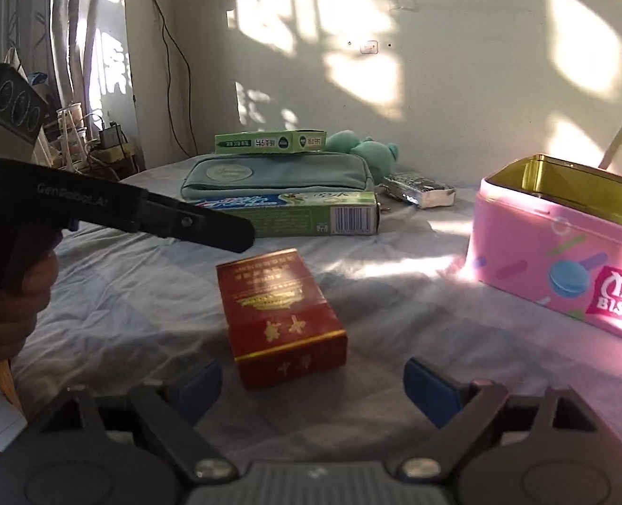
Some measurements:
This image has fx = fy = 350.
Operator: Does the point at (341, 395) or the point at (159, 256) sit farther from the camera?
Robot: The point at (159, 256)
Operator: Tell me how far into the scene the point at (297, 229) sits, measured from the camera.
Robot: 0.337 meters
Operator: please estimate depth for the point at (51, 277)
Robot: 0.163 meters
